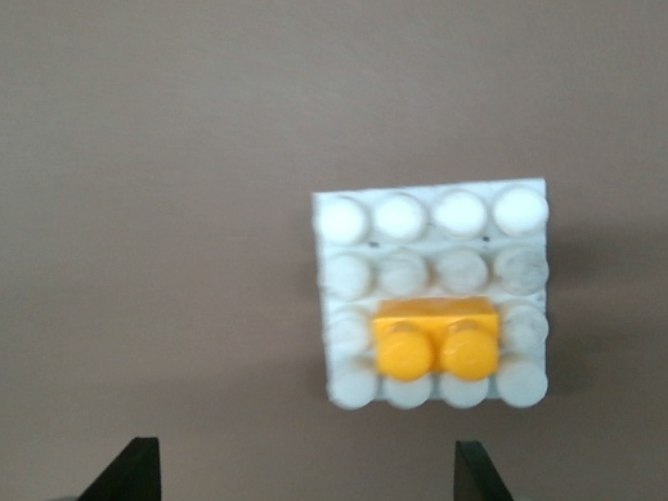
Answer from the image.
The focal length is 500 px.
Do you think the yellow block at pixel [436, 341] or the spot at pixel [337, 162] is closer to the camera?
yellow block at pixel [436, 341]
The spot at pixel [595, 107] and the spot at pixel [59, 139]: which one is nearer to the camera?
spot at pixel [595, 107]
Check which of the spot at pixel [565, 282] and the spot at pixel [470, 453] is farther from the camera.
spot at pixel [565, 282]
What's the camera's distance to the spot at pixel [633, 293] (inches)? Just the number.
10.8
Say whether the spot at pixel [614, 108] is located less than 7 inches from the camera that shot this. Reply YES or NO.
NO.
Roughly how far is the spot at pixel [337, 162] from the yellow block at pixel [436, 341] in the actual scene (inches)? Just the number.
4.5
